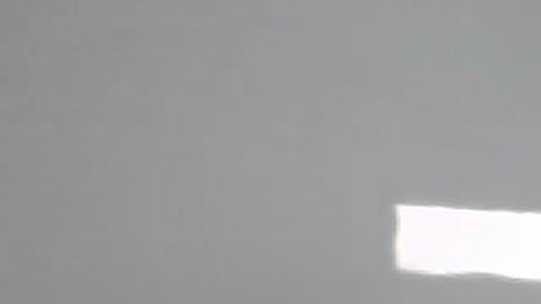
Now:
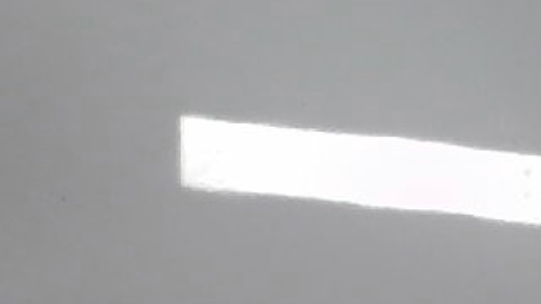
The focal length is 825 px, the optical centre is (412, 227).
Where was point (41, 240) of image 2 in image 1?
out of view
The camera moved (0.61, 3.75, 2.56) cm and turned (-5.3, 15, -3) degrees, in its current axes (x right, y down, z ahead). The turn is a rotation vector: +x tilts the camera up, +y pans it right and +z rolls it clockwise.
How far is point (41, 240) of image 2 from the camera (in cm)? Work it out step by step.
Same point in image 1: out of view, so can't triangulate
Depth ≈ 18.4 cm
